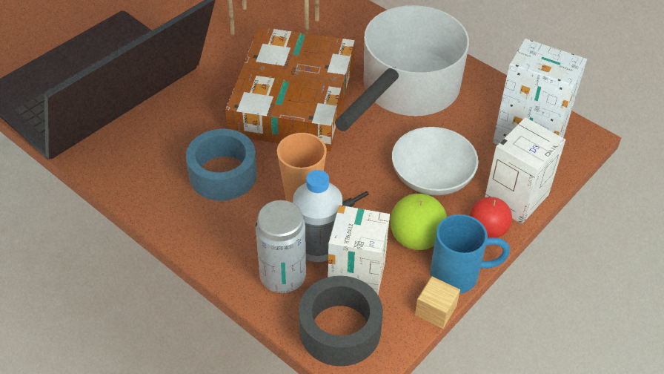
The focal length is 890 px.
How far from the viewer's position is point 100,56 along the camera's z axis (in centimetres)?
153.0

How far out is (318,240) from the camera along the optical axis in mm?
1230

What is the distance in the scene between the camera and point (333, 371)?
1.156 metres

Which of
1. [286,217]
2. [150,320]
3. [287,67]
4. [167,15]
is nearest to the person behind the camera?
[286,217]

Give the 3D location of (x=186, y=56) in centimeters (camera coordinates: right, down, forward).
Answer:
(-23.8, -21.3, 145.8)

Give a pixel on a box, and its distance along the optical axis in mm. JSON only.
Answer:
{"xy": [525, 168], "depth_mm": 1239}

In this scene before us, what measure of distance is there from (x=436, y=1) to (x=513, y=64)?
1531mm

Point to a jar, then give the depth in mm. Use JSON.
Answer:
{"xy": [281, 246], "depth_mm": 1146}

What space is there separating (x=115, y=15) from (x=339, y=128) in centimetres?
55.2

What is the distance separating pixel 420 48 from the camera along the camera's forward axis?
1.560 metres

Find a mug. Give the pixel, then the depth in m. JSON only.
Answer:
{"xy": [463, 240], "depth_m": 1.247}

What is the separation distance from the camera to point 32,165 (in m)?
2.307

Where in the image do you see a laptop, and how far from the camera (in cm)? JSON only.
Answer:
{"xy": [101, 81], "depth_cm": 130.0}

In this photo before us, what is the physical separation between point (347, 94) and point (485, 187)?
0.291 metres

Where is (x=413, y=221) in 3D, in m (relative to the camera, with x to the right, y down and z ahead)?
(0.112, 0.048, 1.232)

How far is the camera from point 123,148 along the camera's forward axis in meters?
1.407

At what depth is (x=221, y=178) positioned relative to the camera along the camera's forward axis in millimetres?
1305

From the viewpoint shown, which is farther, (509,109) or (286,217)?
(509,109)

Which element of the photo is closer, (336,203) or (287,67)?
(336,203)

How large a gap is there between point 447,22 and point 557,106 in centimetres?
27.9

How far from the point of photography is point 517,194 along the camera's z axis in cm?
128.3
